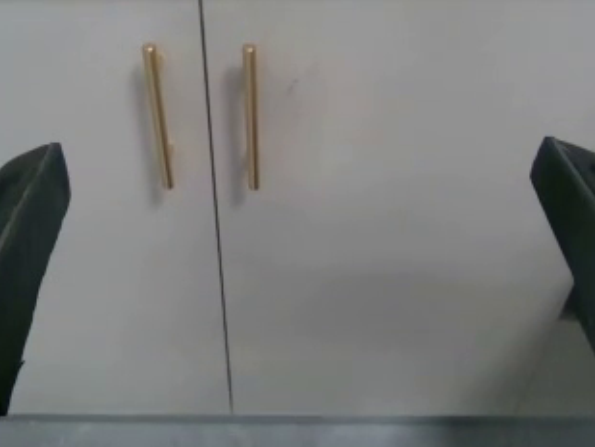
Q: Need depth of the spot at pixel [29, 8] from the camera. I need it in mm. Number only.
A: 467
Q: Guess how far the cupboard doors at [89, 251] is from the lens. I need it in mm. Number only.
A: 654
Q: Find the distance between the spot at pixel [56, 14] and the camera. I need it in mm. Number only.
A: 472
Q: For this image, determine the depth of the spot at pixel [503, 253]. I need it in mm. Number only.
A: 695
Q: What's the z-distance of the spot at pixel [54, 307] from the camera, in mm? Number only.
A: 710
